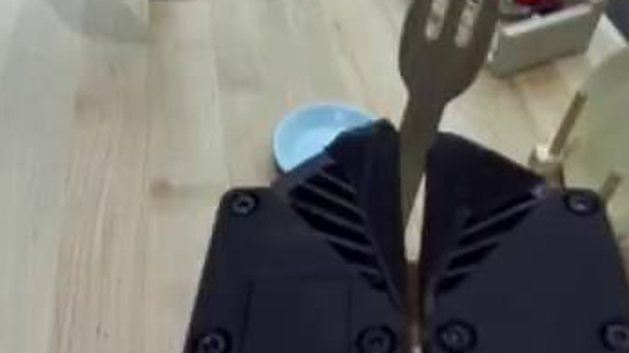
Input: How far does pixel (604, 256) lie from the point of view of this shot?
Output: I'd estimate 12.5 centimetres.
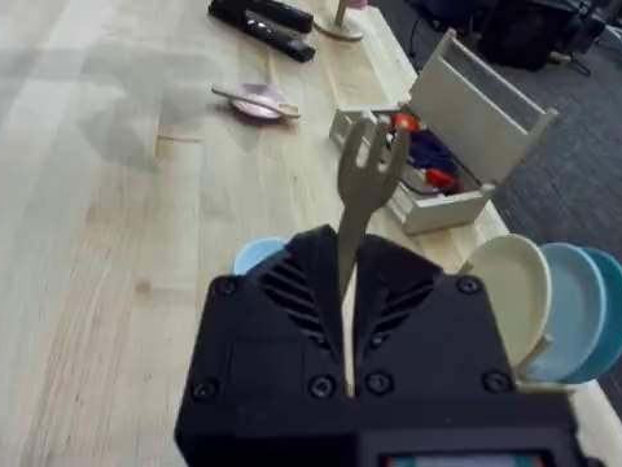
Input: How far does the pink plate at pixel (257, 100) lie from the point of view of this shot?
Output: I'd estimate 58.7 centimetres.
